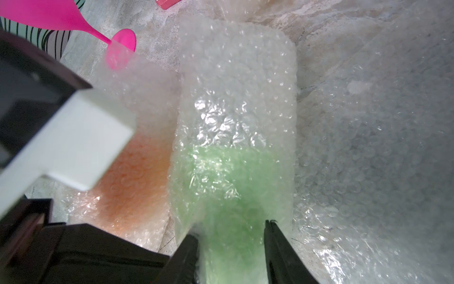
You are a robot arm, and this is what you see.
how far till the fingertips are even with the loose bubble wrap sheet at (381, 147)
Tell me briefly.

About 0.061 m along the axis.

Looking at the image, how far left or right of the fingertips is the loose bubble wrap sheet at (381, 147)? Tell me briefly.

It comes to 0.131 m to the right.

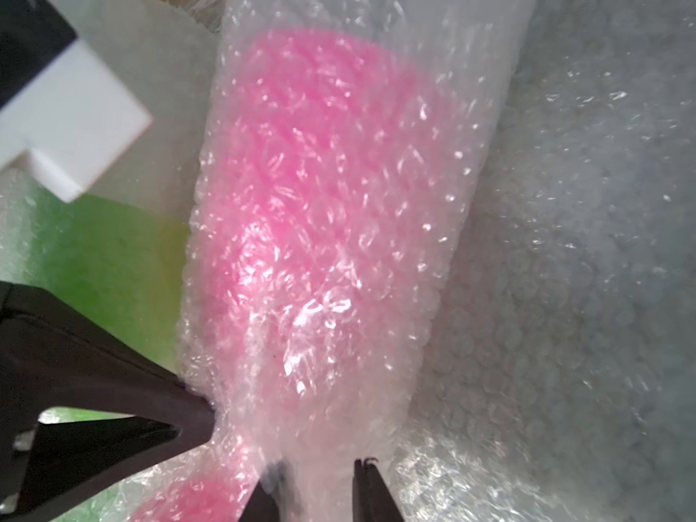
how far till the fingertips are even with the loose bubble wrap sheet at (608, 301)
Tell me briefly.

About 0.052 m along the axis.

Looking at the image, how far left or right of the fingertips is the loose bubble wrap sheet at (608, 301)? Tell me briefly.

It comes to 0.111 m to the right.

